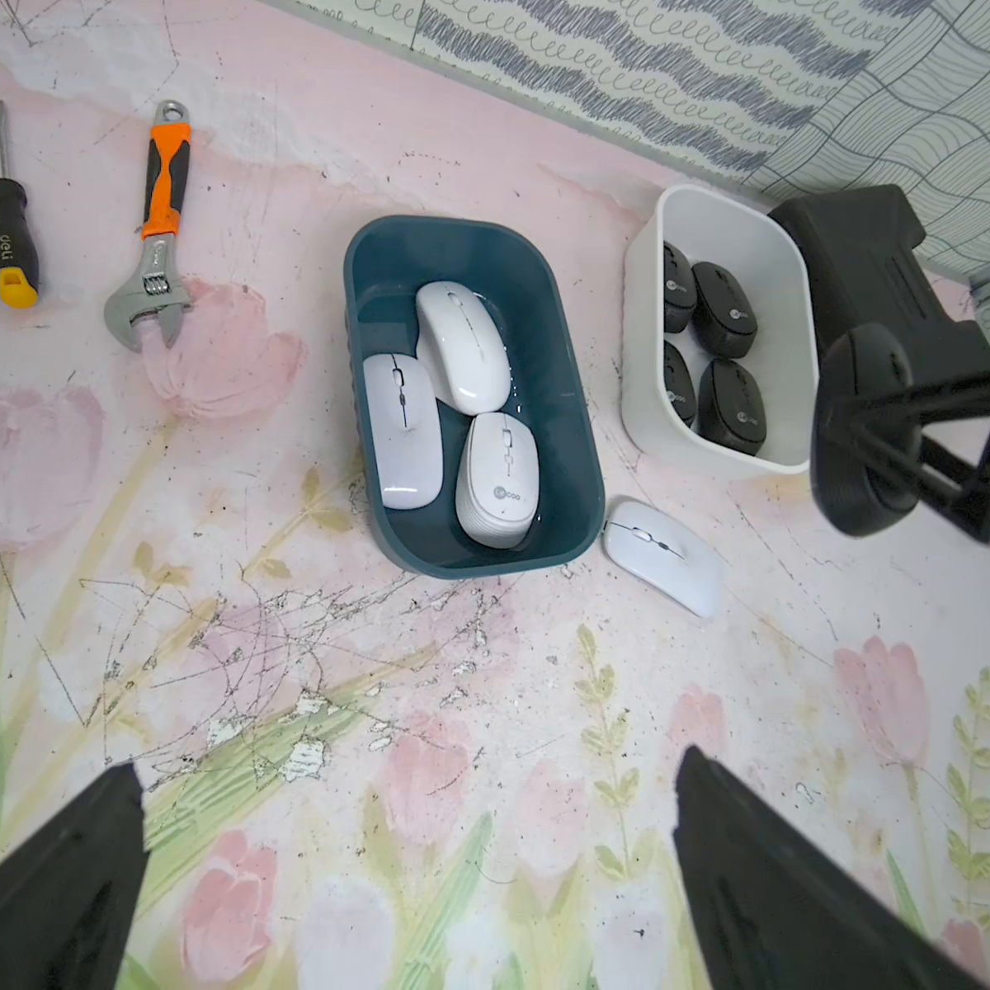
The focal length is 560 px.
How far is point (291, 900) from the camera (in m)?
0.321
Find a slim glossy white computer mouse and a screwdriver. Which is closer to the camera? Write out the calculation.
Slim glossy white computer mouse: pixel (404, 414), depth ~ 39.7 cm
Screwdriver: pixel (14, 256), depth ~ 35.1 cm
Compare the depths: 35.1 < 39.7
Answer: screwdriver
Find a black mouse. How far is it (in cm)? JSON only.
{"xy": [861, 500], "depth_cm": 26.3}
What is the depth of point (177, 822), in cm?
31.6
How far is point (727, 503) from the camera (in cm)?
49.8
